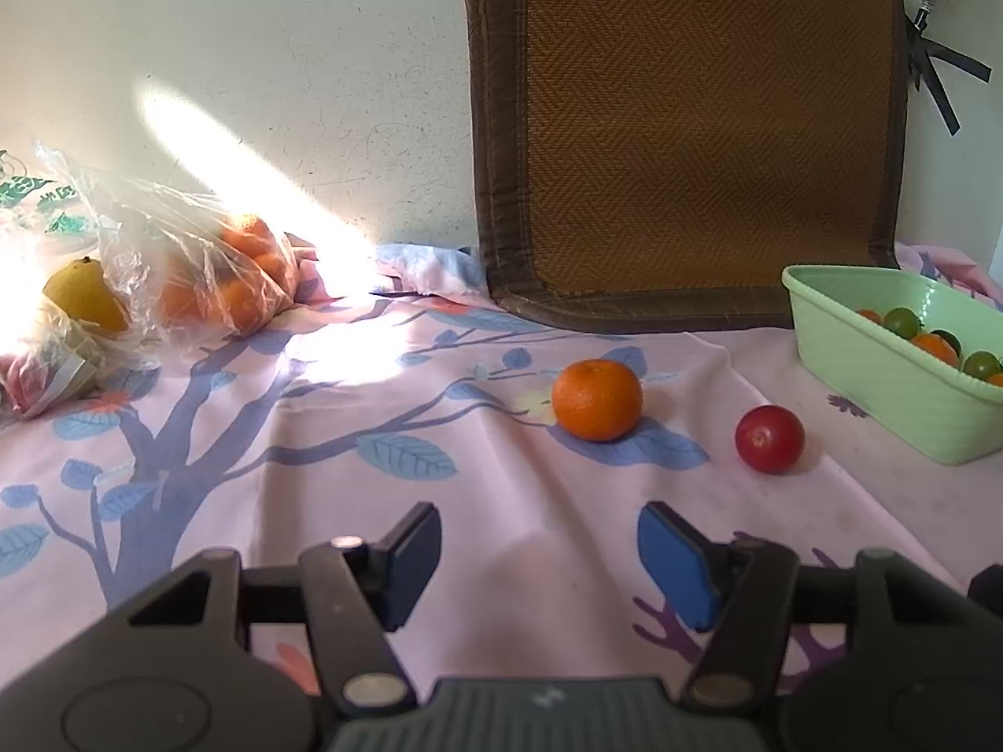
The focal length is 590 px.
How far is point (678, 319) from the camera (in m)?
0.37
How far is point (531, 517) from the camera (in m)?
0.20
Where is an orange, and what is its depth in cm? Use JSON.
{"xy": [597, 396], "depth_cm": 23.5}
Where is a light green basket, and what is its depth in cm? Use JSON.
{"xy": [956, 418], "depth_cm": 22.8}
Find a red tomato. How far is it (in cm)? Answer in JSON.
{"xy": [768, 436], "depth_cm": 22.5}
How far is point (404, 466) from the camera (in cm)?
21.8
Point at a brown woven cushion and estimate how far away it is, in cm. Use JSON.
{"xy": [689, 63], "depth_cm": 36.8}
